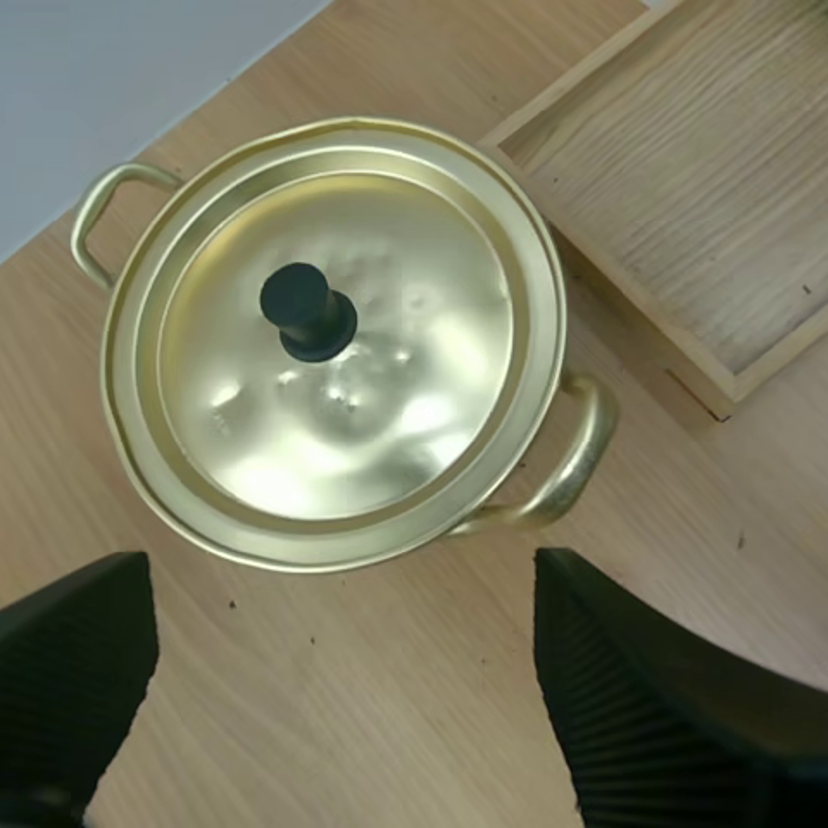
(1) Grasp planning: width of the gold pot at (335, 337)?
a. 235 mm b. 119 mm c. 167 mm d. 84 mm
Solution: c
